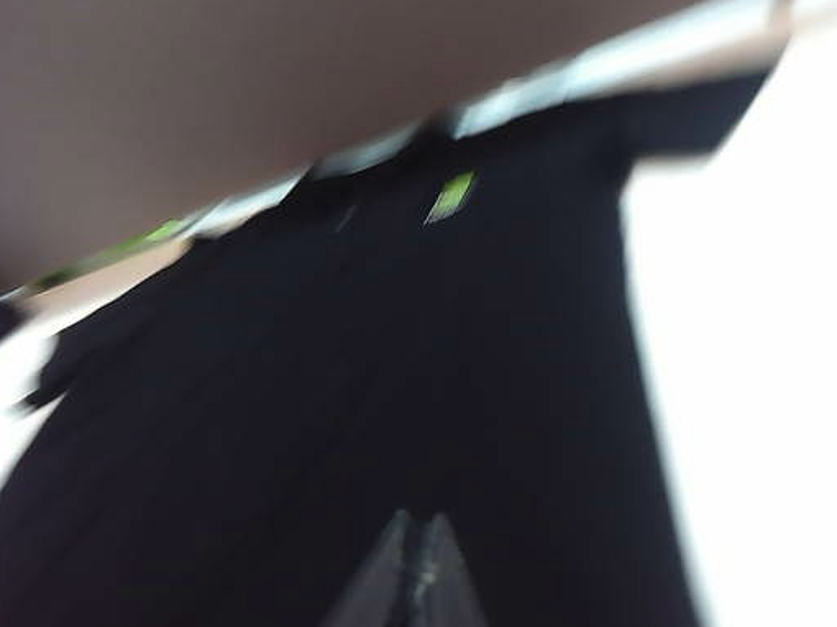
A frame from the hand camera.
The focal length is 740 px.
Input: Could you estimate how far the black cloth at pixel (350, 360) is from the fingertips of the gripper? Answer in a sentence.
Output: It measures 37.7 cm.
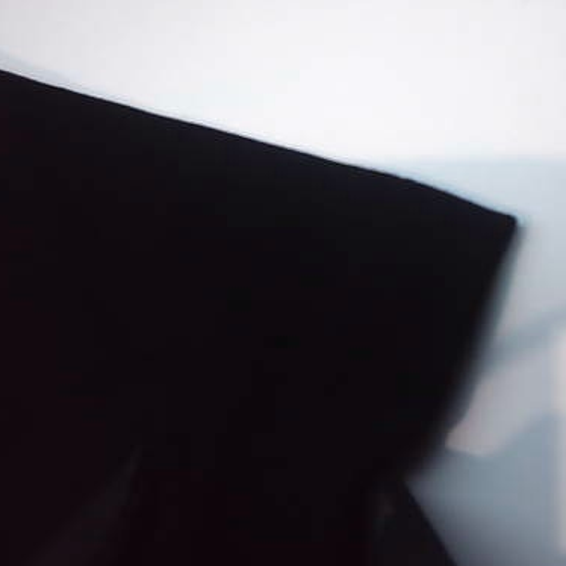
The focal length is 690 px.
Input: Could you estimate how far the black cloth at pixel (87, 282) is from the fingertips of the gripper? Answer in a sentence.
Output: It measures 6.1 cm.
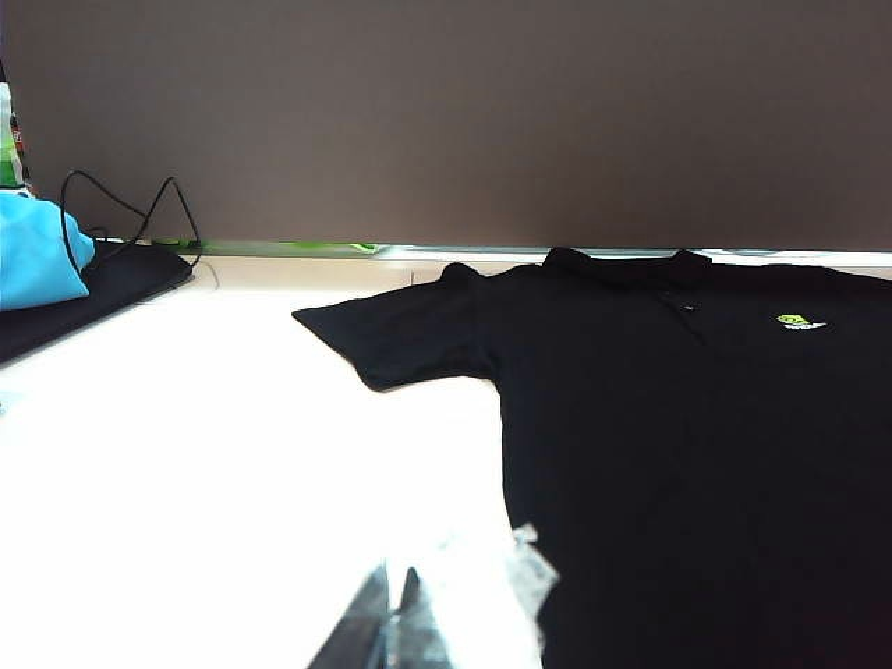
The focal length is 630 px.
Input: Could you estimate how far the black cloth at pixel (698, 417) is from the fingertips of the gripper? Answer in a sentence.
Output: It measures 39.9 cm.
